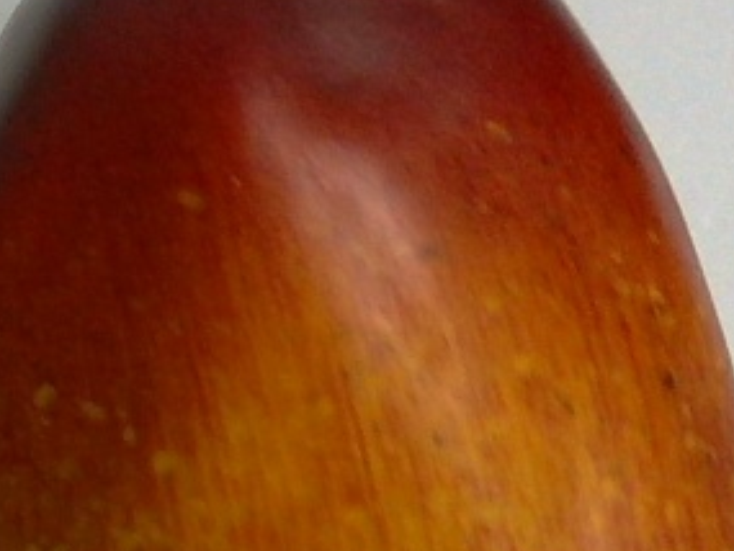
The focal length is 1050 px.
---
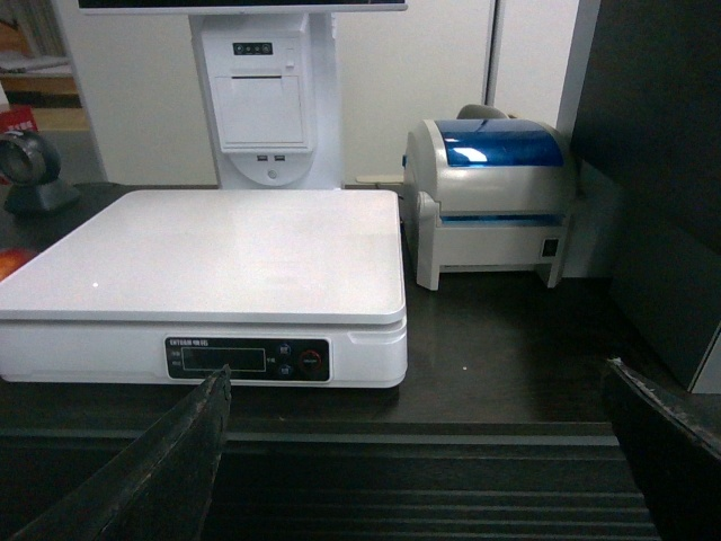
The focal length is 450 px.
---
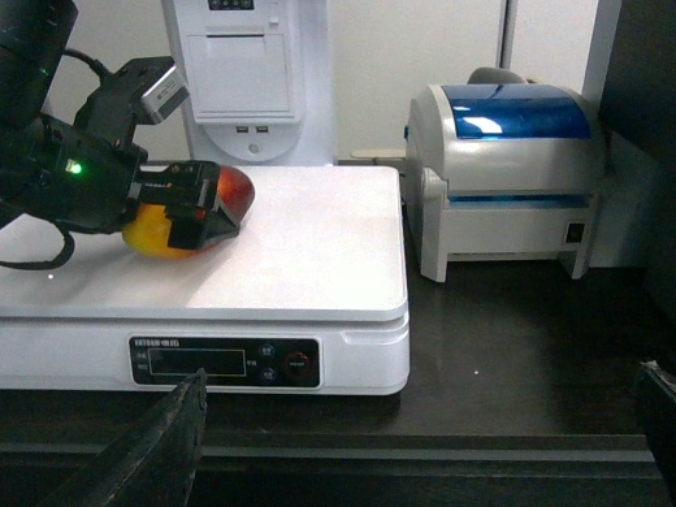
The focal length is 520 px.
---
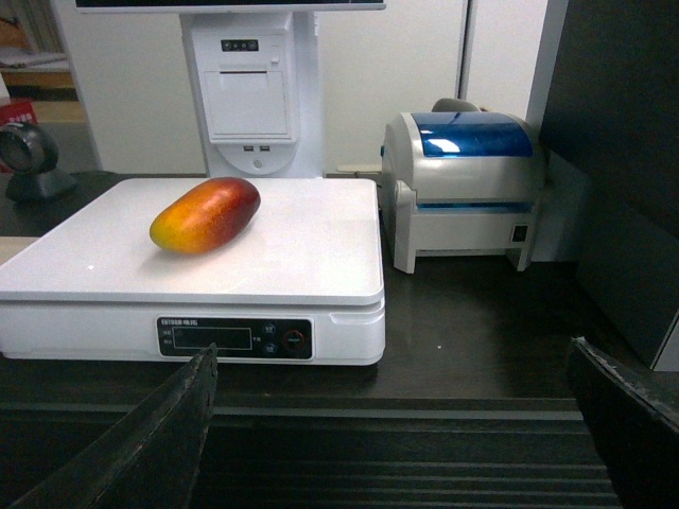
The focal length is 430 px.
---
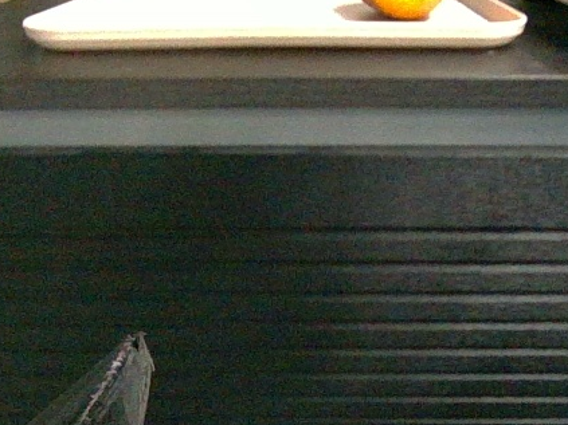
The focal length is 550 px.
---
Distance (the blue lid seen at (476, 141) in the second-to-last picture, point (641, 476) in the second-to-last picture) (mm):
454
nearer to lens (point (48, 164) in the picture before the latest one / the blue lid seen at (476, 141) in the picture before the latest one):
blue lid seen at (476, 141) in the picture before the latest one
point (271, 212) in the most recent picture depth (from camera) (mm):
303
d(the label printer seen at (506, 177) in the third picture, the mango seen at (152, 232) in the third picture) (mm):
307
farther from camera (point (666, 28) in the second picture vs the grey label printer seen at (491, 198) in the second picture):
grey label printer seen at (491, 198) in the second picture
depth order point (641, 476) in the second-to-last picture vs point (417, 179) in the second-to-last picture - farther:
point (417, 179) in the second-to-last picture
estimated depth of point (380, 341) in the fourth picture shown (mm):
379
